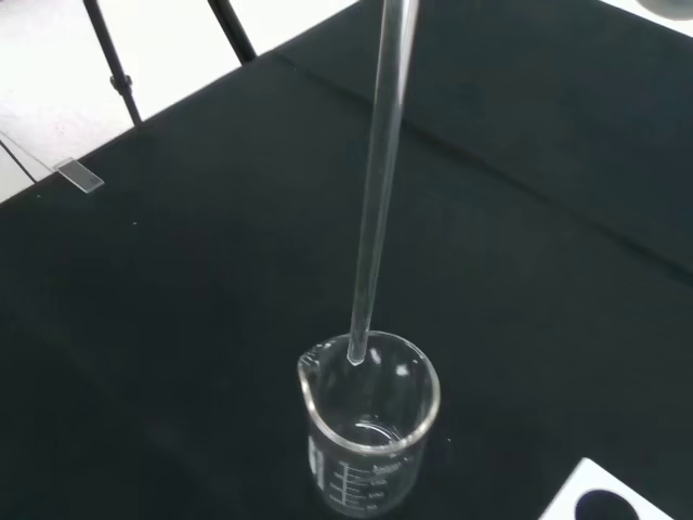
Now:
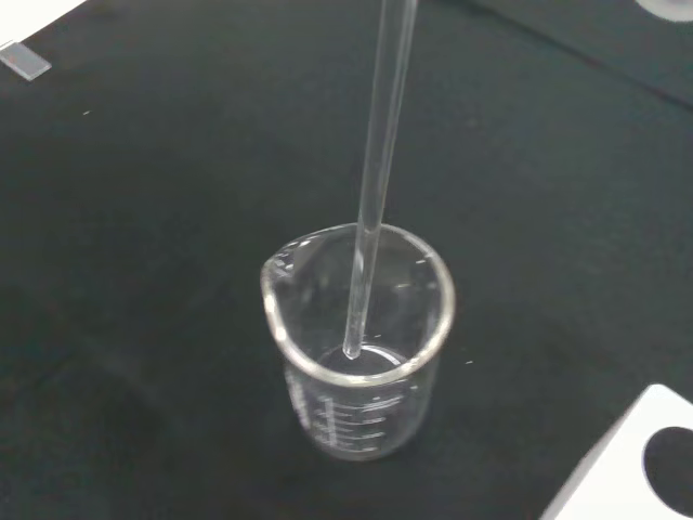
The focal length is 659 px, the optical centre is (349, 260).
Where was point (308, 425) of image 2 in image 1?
[322, 487]
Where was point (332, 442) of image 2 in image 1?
[344, 500]
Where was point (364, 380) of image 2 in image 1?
[372, 449]
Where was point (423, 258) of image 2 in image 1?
[417, 358]
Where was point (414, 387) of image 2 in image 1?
[407, 458]
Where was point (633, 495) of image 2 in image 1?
out of view
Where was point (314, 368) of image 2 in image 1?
[336, 438]
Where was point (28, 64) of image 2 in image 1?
[85, 180]
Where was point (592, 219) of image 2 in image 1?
[546, 325]
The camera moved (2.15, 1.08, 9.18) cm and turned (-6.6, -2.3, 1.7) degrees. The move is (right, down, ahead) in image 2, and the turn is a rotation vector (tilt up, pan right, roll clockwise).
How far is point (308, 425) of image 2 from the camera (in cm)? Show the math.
Same point in image 1: (322, 487)
Lens distortion: small
Corrected for the turn = (322, 487) rotated by (6.6, 2.3, -1.7) degrees = (354, 405)
Disparity in x = 354 - 308 = 46 px
Pixels from centre = 354 - 349 = 5 px
Depth = (focal length × move right - pixels from centre × move ahead) / disparity = (659 × 2.15 - 5 × 9.18) / 46 = (1416.85 - 45.9) / 46 = 1370.95 / 46 = 29.8 cm
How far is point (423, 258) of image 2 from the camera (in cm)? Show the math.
Same point in image 1: (417, 358)
Lens distortion: small
Corrected for the turn = (417, 358) rotated by (6.6, 2.3, -1.7) degrees = (445, 279)
Disparity in x = 445 - 423 = 22 px
Pixels from centre = 445 - 349 = 96 px
Depth = (focal length × move right - pixels from centre × move ahead) / disparity = (659 × 2.15 - 96 × 9.18) / 22 = (1416.85 - 881.28) / 22 = 535.57 / 22 = 24.3 cm
